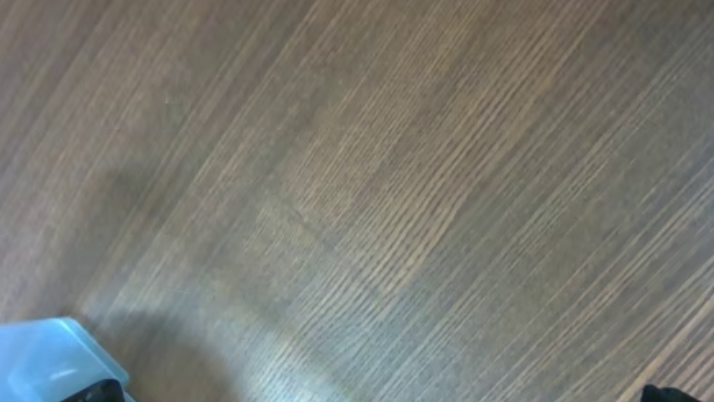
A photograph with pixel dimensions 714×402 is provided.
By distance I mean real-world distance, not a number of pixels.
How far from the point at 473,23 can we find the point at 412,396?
0.668 feet

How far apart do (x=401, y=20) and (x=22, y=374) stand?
28.9cm

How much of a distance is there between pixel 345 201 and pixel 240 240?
7.3 centimetres

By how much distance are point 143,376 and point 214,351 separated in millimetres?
58

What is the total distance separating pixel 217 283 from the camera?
0.334 metres

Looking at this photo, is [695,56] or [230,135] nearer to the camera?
[695,56]

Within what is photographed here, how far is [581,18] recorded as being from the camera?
0.851 feet

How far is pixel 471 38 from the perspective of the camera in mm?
279

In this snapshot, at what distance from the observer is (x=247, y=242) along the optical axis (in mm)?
327

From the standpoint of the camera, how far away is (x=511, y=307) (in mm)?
270

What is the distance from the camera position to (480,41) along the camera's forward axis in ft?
0.911

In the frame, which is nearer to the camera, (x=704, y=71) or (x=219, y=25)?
(x=704, y=71)

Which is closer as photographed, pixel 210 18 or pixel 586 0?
pixel 586 0

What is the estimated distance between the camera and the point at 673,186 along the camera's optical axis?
0.799 feet

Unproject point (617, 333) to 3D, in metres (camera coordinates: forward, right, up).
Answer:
(0.252, 0.129, -0.066)

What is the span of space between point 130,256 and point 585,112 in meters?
0.291

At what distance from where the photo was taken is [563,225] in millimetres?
261

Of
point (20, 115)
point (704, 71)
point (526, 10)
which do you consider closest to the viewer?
point (704, 71)

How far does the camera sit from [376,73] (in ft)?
0.978

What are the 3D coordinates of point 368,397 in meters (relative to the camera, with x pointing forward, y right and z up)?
(0.298, 0.007, -0.111)

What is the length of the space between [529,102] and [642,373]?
145 mm

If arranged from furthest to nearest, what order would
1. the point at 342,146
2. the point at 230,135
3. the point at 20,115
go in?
the point at 20,115 > the point at 230,135 > the point at 342,146

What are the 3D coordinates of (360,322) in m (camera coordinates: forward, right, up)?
(0.300, 0.002, -0.069)
